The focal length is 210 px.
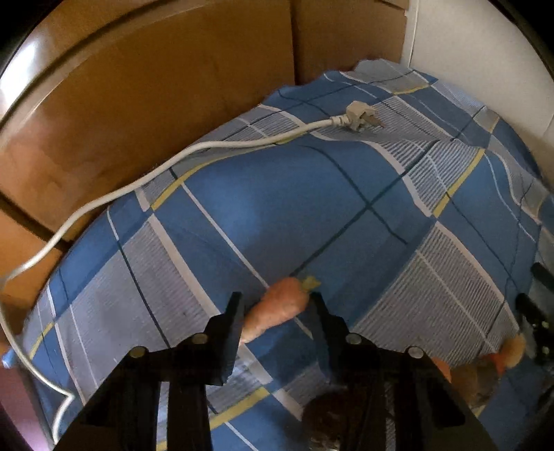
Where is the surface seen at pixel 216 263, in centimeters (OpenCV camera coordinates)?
(-3.9, 1.5, 13.8)

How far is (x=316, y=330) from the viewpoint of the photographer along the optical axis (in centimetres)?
9.1

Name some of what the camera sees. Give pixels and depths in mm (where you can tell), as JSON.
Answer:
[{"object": "bed", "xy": [312, 208], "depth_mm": 141}, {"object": "carrot", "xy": [277, 312], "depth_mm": 111}, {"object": "white cable", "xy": [173, 163]}]

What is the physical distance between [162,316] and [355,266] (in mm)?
134

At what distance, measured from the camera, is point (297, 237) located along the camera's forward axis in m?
0.139

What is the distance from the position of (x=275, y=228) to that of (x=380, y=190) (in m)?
0.082

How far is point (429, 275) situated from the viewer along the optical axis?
0.400 ft

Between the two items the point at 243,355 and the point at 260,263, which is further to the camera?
the point at 260,263

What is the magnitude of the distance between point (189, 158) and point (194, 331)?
141mm

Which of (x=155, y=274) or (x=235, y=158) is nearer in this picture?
(x=155, y=274)

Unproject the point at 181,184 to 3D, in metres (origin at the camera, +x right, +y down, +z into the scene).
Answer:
(-0.074, -0.045, 0.152)

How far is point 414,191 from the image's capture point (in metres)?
0.138

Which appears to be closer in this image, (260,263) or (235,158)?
(260,263)

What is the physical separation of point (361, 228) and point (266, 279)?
0.074 metres

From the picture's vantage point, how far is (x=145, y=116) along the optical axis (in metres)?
0.146

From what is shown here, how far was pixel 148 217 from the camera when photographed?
0.490 ft

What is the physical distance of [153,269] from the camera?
0.455 ft

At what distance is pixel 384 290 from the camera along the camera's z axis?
12.2cm
